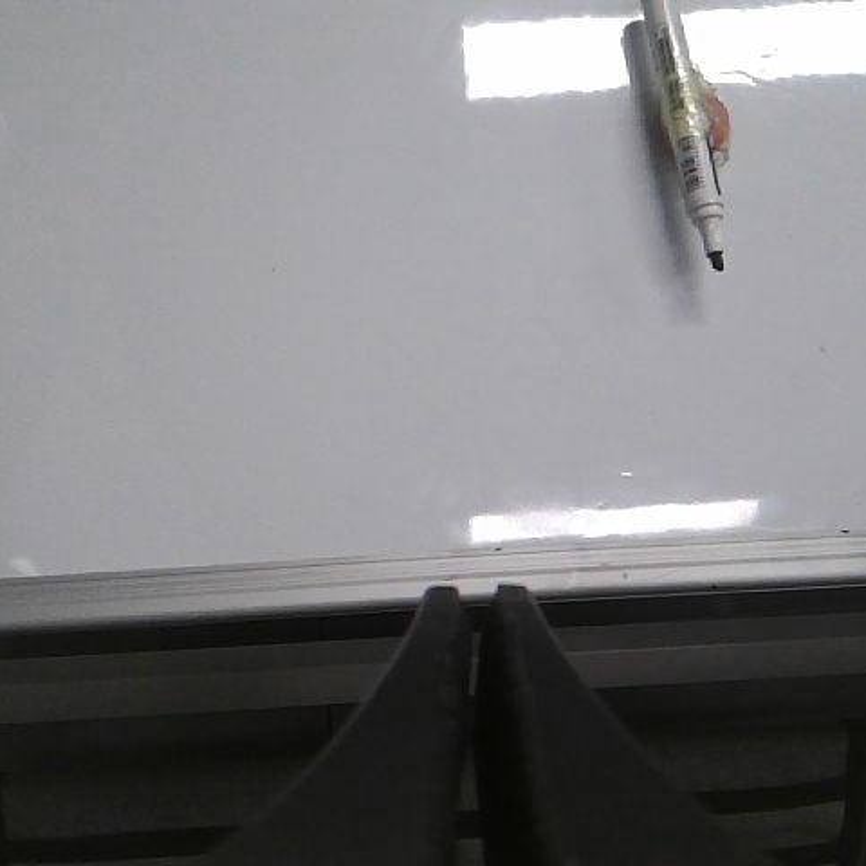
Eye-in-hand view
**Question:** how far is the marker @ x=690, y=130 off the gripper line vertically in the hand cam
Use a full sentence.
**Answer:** In the end effector's frame, the marker @ x=690, y=130's up/down displacement from the approach line is 46 mm up.

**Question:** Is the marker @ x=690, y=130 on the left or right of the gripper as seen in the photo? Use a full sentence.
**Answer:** To center on the marker @ x=690, y=130, the arm must translate right.

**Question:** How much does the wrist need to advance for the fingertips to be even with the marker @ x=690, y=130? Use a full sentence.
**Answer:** Along the tool axis, the marker @ x=690, y=130 sits beyond the tool tip by 274 mm.

